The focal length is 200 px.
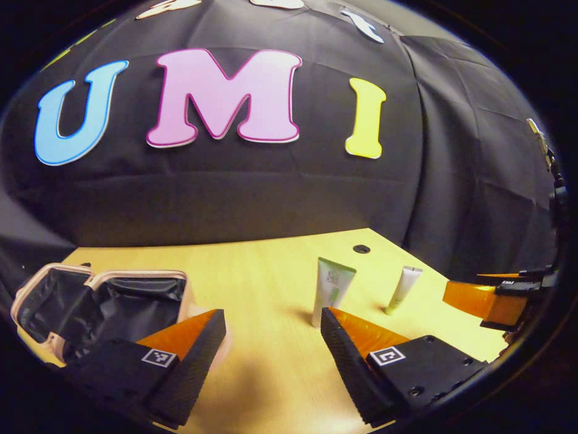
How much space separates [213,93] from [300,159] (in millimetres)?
286

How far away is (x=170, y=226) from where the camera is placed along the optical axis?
0.473 m

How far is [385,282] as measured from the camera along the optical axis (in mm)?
423

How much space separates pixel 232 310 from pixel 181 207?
313mm

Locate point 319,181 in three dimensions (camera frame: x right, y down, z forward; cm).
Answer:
(8.8, -11.3, 54.4)

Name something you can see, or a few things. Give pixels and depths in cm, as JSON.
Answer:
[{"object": "squeeze tube", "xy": [333, 288], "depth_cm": 25.8}, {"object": "pale yellow wooden table", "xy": [259, 366], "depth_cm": 21.1}]

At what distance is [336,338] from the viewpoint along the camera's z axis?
0.320 ft

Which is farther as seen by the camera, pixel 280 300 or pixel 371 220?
pixel 371 220

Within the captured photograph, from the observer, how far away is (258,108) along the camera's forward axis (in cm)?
38.9

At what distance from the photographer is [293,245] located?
0.584 m

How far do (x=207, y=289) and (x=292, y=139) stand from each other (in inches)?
17.39

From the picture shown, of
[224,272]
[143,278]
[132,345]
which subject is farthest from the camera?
[224,272]

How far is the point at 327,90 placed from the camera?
42.5 cm

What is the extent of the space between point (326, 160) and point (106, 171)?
582 millimetres

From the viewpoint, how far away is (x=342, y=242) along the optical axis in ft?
2.001

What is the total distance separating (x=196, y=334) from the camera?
89 millimetres

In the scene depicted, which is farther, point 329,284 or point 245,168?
point 245,168

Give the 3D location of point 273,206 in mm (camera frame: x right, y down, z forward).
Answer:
(-42, -34, 537)
